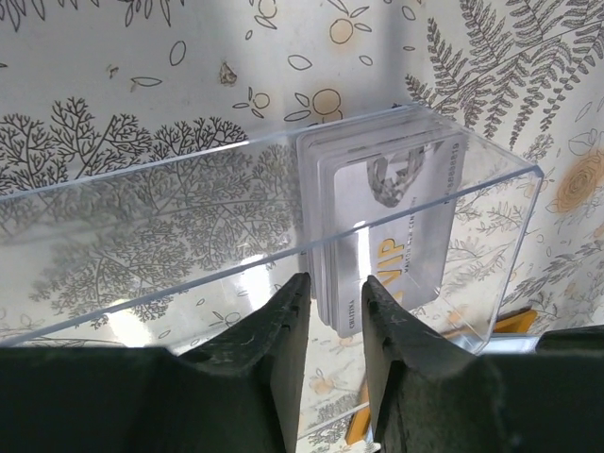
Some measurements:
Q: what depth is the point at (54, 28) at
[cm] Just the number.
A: 10.9
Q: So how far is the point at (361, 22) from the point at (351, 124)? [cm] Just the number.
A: 3.5
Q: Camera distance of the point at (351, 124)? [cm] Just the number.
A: 15.2
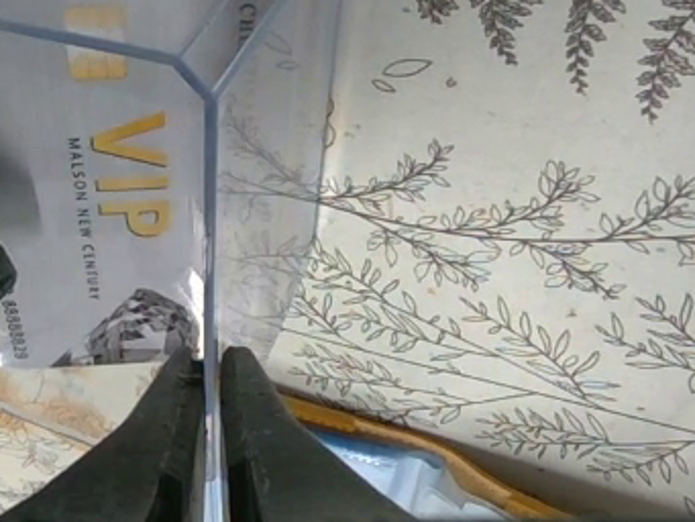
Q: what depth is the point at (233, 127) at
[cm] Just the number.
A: 14.1
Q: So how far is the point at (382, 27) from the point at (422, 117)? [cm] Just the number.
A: 2.0
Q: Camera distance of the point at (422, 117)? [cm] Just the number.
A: 17.3
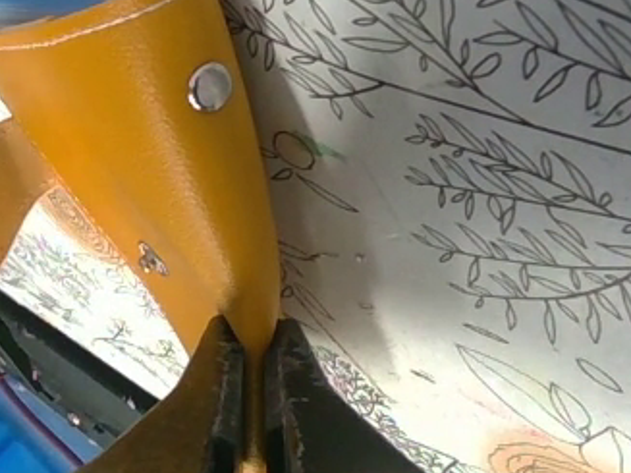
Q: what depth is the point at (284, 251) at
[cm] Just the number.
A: 16.2
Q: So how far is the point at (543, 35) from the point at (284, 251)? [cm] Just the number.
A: 8.3
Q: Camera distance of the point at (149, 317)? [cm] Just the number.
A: 25.1
